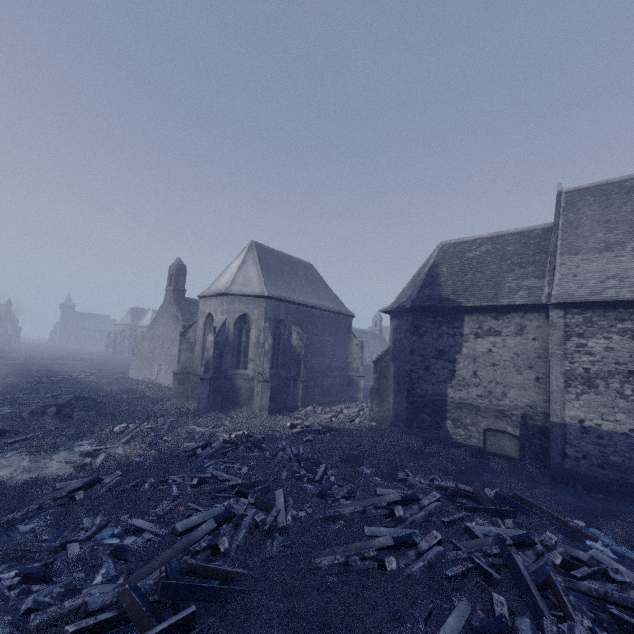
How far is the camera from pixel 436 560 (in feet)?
20.4

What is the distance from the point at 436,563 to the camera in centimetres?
617

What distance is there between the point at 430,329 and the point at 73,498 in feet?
50.0

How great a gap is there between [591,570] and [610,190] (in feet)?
52.2

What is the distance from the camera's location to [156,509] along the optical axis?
7816 millimetres

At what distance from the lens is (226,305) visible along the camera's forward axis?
794 inches

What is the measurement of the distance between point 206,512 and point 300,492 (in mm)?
2671

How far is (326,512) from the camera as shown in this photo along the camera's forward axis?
26.9 feet

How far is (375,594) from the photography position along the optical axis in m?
5.25

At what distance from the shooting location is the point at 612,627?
5254 mm

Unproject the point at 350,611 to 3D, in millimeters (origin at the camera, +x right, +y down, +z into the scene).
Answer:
(530, 4710, 5066)

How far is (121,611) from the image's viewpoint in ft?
15.1

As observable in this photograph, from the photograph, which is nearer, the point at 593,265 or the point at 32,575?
the point at 32,575

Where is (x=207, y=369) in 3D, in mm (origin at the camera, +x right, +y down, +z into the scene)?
(-6507, 3150, 18844)

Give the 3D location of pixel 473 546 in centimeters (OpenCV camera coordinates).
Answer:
(335, 492, 680)

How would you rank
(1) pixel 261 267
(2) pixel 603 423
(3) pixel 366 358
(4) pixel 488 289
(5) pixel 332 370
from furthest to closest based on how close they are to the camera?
(3) pixel 366 358 > (5) pixel 332 370 > (1) pixel 261 267 > (4) pixel 488 289 > (2) pixel 603 423

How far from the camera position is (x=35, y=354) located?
62438 mm

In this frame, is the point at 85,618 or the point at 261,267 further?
the point at 261,267

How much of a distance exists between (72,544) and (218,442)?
644 cm

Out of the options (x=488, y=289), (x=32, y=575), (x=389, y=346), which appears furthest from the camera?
(x=389, y=346)

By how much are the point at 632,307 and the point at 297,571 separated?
1378 cm

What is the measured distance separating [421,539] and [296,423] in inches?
397

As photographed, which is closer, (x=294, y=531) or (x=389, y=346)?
(x=294, y=531)
